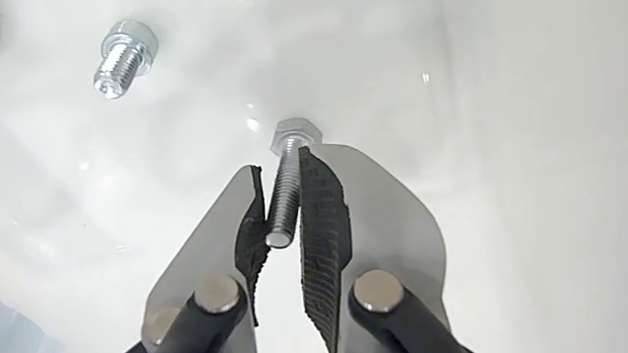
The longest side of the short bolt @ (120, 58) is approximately 2.1 cm.
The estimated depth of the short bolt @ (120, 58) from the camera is 12.0 cm.
